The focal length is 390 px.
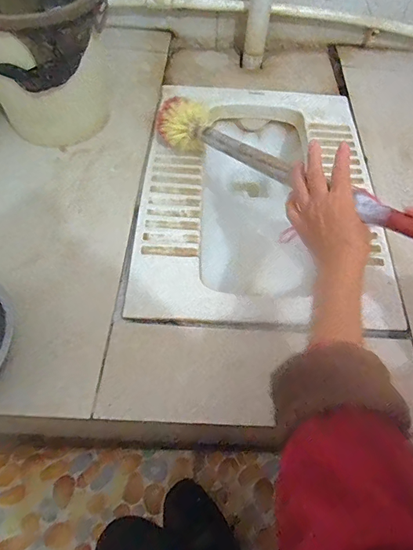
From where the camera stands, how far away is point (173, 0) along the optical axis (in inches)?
32.41

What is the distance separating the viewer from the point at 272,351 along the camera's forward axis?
20.92 inches

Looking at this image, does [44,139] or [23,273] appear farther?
[44,139]

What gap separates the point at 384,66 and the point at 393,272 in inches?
23.33

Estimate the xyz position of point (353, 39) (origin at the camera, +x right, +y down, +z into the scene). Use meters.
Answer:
(0.373, -0.598, 0.902)

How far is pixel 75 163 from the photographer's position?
0.68 metres

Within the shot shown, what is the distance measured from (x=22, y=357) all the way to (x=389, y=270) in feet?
1.73

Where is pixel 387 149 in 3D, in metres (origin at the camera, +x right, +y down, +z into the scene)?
(0.355, -0.247, 0.718)

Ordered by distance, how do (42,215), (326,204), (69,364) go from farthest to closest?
(42,215), (69,364), (326,204)

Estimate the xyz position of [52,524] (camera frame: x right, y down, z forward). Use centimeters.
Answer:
(-21.8, 35.2, 60.8)

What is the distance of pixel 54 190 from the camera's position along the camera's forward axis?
0.66 metres

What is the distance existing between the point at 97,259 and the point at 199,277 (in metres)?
0.16

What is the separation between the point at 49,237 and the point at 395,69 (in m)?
0.87

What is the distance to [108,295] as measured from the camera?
1.853 ft

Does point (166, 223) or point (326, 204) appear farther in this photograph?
point (166, 223)

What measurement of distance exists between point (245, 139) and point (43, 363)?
0.63 m

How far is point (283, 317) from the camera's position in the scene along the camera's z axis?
1.793 ft

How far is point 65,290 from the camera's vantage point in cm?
56.0

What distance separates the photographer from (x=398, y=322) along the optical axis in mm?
553

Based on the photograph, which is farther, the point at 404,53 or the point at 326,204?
the point at 404,53

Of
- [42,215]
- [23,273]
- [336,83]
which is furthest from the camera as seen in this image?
[336,83]

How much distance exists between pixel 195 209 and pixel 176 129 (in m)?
0.15

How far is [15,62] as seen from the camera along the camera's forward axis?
53.4cm
